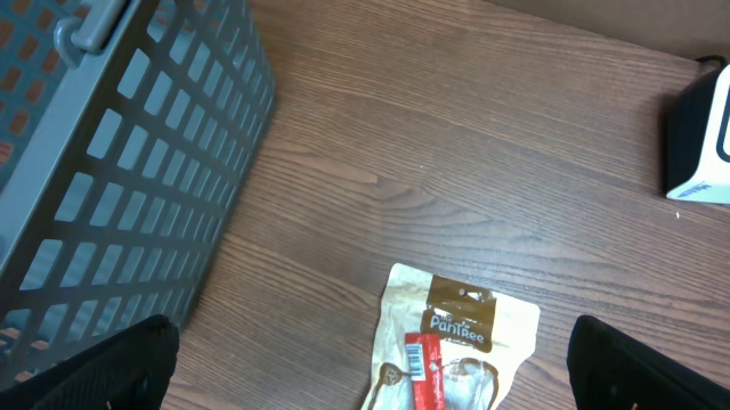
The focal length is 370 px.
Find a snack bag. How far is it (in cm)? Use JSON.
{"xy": [457, 329], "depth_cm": 36.1}
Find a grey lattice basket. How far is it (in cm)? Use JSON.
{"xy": [120, 193], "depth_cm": 21.6}
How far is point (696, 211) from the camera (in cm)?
38.7
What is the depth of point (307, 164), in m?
0.428
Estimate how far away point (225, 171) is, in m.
0.351
